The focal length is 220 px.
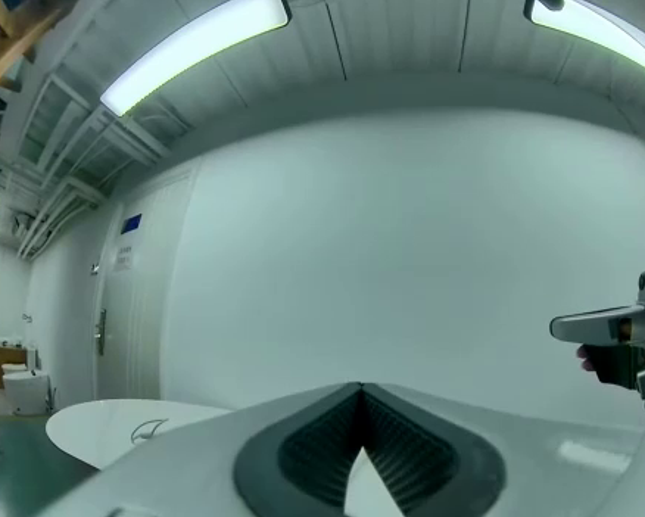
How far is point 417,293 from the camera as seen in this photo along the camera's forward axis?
695mm

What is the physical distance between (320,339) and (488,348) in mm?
575

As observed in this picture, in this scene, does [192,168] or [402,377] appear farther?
[192,168]

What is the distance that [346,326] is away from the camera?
2.427 feet

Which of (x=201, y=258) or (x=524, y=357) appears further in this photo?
(x=201, y=258)

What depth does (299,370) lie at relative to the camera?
2.443 ft

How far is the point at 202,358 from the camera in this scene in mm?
885

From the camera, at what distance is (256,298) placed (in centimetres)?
88.0

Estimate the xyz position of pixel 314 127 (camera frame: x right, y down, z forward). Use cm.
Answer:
(-5.6, -67.6, 107.3)

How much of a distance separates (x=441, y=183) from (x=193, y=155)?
1489mm

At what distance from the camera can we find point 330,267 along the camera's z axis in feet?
2.693

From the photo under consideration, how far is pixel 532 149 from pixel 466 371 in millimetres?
1006

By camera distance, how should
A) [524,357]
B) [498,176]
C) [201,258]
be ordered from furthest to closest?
[201,258] > [498,176] > [524,357]

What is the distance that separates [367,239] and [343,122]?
0.650m

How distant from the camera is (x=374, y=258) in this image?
2.550 feet

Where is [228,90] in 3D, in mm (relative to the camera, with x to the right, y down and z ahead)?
(-634, -1085, 1245)

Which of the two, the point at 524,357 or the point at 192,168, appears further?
the point at 192,168

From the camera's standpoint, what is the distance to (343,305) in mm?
764

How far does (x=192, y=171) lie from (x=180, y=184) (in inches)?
4.47

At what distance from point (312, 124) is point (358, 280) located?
860 mm

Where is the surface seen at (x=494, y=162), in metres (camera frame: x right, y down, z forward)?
(0.700, -0.419, 0.730)

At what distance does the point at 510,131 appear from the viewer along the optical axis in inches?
29.23

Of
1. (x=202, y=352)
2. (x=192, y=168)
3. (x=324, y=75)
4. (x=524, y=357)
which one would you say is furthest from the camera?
(x=192, y=168)
